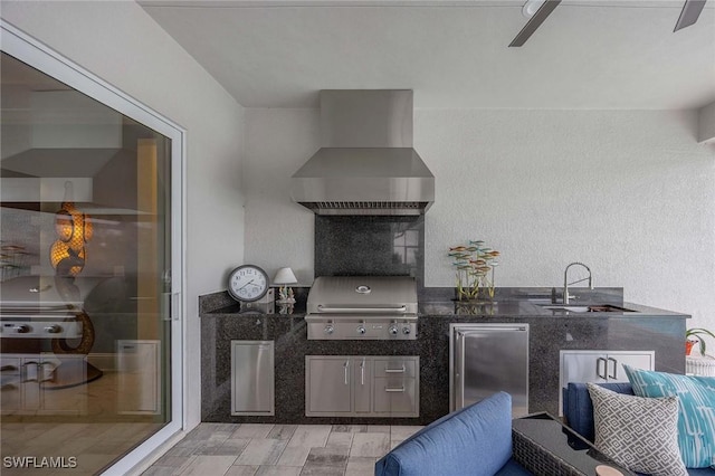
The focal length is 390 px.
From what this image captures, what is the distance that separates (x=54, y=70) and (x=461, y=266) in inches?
122

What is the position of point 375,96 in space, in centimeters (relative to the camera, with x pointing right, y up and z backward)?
(15, 113, -313)

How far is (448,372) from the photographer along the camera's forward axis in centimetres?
287

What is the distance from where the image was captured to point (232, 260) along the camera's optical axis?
136 inches

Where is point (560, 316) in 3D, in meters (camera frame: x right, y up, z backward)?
(1.46, -0.57, -2.82)

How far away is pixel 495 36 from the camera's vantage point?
235 cm

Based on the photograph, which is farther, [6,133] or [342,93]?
[342,93]

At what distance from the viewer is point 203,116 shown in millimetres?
2928

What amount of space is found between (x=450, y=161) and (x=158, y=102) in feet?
7.97

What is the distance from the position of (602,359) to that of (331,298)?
2018 mm

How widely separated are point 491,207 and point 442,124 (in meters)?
0.88

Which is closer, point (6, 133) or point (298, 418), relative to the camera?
point (6, 133)

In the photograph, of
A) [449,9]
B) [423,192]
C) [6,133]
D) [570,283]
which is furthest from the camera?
[570,283]

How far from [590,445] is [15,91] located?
2.62 meters

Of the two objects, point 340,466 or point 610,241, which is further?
point 610,241

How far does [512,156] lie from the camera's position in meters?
3.61

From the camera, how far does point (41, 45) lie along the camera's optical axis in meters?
1.58

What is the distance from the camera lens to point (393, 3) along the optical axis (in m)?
2.06

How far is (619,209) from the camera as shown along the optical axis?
11.7 feet

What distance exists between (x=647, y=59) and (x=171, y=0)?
2.98 metres

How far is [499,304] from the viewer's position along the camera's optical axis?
3344mm

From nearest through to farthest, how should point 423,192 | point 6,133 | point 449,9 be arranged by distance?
point 6,133 → point 449,9 → point 423,192

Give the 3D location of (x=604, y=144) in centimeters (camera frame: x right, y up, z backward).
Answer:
(226, 85, -358)
